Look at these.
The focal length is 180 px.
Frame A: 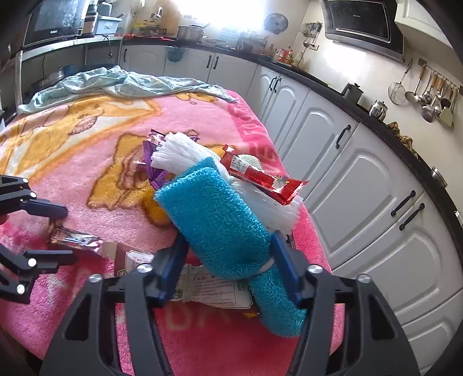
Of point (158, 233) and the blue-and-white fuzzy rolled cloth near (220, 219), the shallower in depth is the blue-and-white fuzzy rolled cloth near (220, 219).
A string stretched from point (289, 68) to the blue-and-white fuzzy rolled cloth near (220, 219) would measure 135 centimeters.
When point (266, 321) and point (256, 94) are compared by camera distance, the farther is point (256, 94).
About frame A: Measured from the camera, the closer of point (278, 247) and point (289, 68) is point (278, 247).
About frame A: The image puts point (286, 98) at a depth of 103 centimeters.
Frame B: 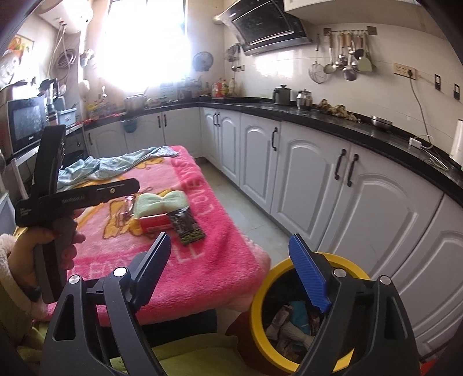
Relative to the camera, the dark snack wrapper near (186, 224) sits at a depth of 34 centimeters.
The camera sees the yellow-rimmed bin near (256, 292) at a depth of 28 centimeters.
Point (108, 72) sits 141 centimeters from the camera.
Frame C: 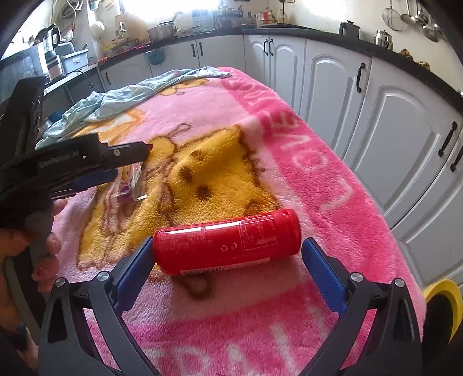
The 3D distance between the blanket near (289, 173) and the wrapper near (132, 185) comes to 16 centimeters.
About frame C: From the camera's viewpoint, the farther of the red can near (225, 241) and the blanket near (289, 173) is the blanket.
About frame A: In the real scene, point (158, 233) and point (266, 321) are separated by 13 centimeters, point to point.
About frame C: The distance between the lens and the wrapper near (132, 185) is 16 centimeters.
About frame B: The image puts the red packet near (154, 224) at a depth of 34 centimeters.
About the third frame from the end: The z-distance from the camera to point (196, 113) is 38 centimeters.
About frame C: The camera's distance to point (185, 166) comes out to 17 centimeters.
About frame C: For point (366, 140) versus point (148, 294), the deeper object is point (366, 140).
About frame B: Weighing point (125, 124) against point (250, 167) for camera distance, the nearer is point (250, 167).
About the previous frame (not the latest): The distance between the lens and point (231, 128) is 129 centimeters.
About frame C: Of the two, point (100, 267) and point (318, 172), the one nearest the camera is point (100, 267).
